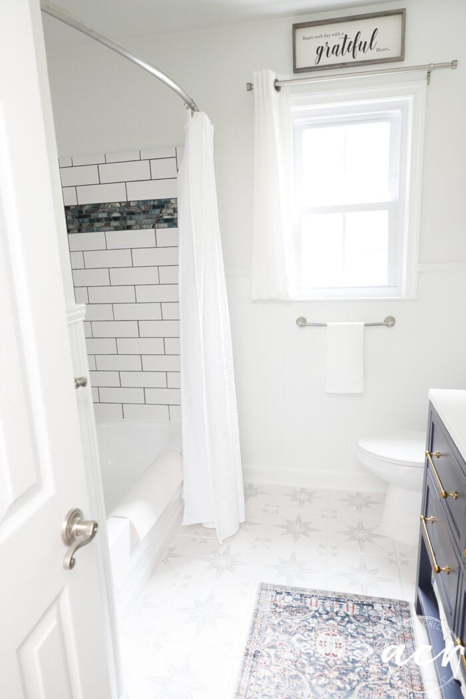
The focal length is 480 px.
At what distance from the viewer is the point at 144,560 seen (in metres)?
1.98

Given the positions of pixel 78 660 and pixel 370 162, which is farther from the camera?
pixel 370 162

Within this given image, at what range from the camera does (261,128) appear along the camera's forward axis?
7.36ft

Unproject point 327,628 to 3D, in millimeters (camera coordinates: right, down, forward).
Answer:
(338, 1001, 1707)

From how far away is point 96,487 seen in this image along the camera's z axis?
1263 mm

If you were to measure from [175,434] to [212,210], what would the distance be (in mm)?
1228

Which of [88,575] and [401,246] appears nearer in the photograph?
[88,575]

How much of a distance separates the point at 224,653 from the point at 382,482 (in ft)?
4.26

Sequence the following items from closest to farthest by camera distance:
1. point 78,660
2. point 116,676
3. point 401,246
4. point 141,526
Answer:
point 78,660 → point 116,676 → point 141,526 → point 401,246

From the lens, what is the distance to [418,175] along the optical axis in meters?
2.21

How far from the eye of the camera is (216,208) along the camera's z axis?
207cm

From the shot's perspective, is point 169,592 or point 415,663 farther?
point 169,592

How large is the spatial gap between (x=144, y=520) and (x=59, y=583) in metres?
1.14

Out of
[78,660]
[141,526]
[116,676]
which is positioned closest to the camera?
[78,660]

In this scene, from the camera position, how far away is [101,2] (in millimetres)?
1997

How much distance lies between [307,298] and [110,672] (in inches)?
70.2

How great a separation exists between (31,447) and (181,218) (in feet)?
4.74

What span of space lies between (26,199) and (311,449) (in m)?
2.21

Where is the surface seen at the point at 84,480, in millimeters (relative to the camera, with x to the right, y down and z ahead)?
(-286, 253, 920)

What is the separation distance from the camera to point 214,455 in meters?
2.14

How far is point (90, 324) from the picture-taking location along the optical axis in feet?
8.91

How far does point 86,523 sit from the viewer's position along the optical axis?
2.74ft

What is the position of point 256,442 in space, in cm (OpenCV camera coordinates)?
(13, 53, 271)
